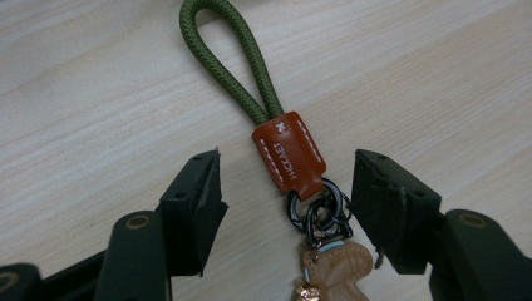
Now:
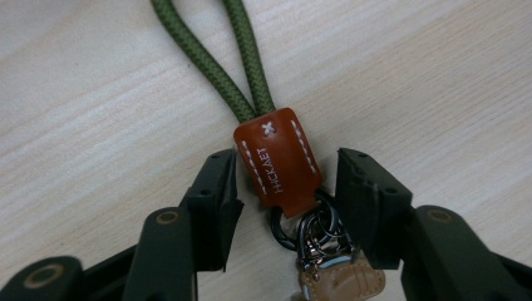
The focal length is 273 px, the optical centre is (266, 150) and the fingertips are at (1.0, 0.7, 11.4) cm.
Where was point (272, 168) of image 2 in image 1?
[287, 159]
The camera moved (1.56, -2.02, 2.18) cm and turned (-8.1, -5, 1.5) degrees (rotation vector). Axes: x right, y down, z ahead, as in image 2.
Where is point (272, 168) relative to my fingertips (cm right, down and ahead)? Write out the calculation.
In image 1: (287, 159)
Lens distortion: small
Corrected for the turn = (287, 159) rotated by (8.1, 5, -1.5) degrees = (311, 119)
Parallax in y = 119 − 168 = -49 px
Pixels from centre = 119 − 150 = -31 px
Depth = (focal length × move down − pixels from centre × move ahead) ÷ parallax = (273 × (-2.02) − (-31) × 2.18) ÷ (-49) = (-551.46 − (-67.58)) ÷ (-49) = -483.88 ÷ (-49) = 9.9 cm
Right of the camera = (x − centre x) × depth ÷ focal length = (272 − 266) × 9.9 ÷ 273 = 0.2 cm
Down from the camera = (y − centre y) × depth ÷ focal length = (168 − 150) × 9.9 ÷ 273 = 0.7 cm
From the fingertips = (right, down, depth) − fingertips = (0.2, 0.7, 9.9) − (1.0, 0.7, 11.4) = (-0.8, 0.0, -1.5) cm
Would the fingertips close on that exact spot? yes
